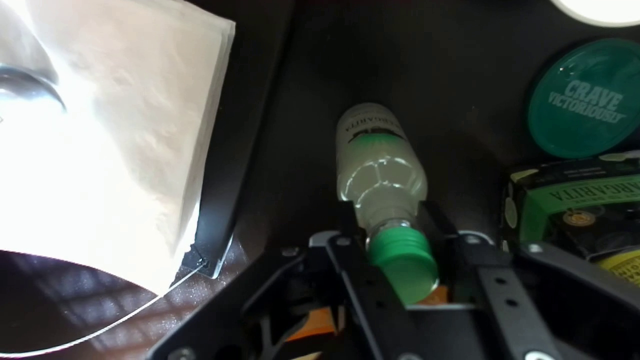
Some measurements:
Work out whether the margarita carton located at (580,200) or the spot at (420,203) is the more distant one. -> margarita carton located at (580,200)
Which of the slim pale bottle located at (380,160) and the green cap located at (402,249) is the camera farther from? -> slim pale bottle
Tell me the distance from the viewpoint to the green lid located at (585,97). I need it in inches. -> 10.3
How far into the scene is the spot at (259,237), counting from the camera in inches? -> 13.1
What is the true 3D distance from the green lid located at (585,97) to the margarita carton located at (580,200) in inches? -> 3.1
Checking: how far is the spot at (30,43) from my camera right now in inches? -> 7.0
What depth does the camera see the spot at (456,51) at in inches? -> 10.0
